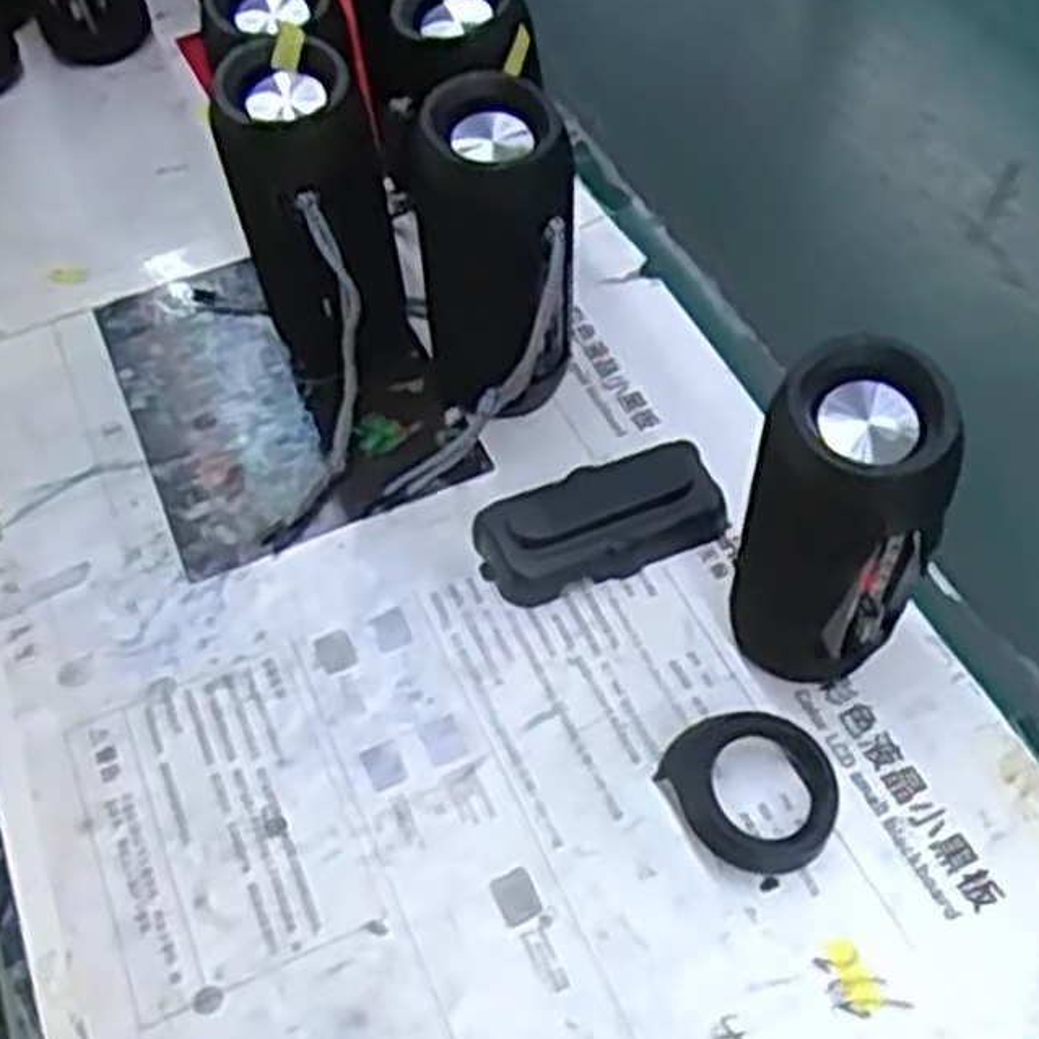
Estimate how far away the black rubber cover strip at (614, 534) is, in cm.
56.8
